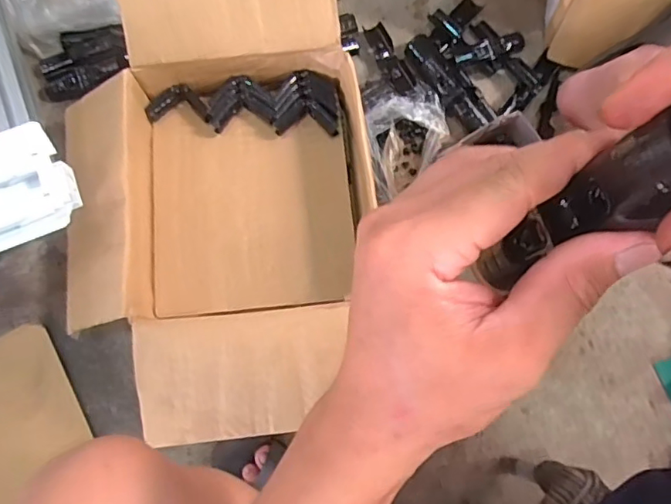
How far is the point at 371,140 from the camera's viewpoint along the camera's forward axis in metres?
0.738

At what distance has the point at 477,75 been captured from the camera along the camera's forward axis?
79.2 cm

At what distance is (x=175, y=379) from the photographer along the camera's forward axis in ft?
1.911

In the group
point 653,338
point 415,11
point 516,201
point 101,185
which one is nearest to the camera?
point 516,201

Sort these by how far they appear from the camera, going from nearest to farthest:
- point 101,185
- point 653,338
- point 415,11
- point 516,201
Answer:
1. point 516,201
2. point 101,185
3. point 653,338
4. point 415,11

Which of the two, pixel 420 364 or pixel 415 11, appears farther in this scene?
pixel 415 11

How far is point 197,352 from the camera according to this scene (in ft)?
1.911

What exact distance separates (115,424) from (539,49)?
0.796m

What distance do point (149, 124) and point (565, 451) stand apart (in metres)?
0.689

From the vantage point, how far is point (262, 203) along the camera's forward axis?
711mm

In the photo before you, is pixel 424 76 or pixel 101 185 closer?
pixel 101 185

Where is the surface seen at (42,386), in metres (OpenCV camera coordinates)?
(-0.381, 0.173, 0.699)

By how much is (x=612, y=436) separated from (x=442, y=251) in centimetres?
63.8

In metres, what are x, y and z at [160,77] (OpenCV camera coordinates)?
(-0.228, -0.228, 0.680)

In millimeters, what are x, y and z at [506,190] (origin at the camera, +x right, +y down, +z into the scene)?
(60, -22, 192)

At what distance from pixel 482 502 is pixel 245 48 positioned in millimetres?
630

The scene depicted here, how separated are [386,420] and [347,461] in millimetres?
25

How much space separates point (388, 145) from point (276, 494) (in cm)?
58.1

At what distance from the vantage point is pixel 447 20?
0.810 m

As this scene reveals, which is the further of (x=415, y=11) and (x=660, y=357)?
(x=415, y=11)

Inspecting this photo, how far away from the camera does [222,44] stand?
2.139 feet

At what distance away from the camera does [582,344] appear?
719 millimetres

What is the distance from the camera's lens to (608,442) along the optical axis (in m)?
0.701
